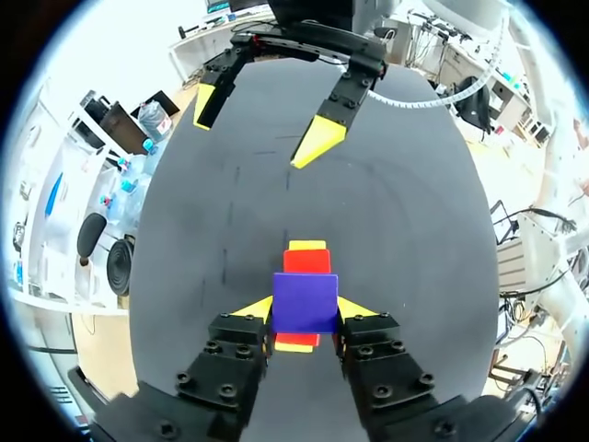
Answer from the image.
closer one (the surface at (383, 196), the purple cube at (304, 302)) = the purple cube at (304, 302)
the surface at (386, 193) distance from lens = 27 cm
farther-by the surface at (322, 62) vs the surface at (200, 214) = 14 cm
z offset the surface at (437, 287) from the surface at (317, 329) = 13 cm
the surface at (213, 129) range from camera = 33 cm
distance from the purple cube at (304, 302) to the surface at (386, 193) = 23 cm
